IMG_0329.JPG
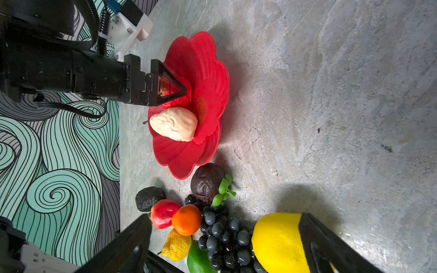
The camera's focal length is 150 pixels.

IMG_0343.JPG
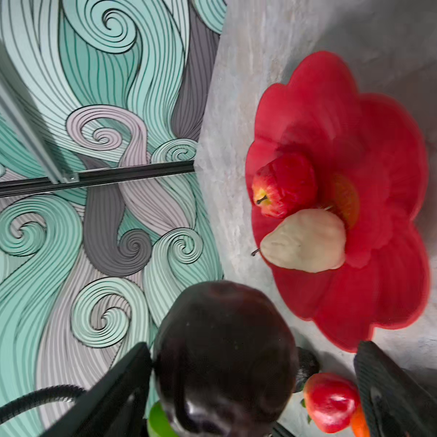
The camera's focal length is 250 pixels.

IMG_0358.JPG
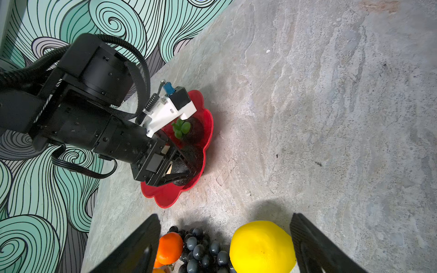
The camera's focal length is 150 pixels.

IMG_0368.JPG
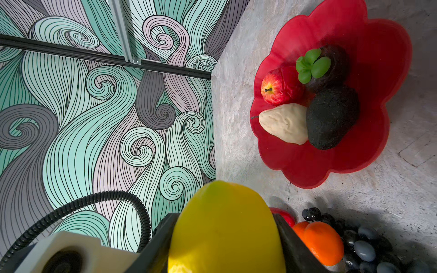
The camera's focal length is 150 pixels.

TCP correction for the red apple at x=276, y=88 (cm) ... 9.2 right, then 3.5 up
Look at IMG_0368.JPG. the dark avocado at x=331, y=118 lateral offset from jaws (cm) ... 13.3 right
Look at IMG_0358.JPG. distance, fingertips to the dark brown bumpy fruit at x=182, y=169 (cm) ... 19.8
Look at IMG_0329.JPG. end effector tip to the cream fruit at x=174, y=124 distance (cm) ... 22.3
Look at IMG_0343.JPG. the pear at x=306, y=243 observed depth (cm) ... 24.0
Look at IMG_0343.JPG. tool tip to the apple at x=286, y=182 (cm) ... 18.6
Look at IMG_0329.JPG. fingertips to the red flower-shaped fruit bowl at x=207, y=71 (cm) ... 3.0 left, then 5.6 up, then 26.3 forward
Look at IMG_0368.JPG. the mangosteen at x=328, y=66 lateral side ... right
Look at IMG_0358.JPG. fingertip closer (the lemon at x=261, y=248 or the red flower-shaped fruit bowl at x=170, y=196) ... lemon
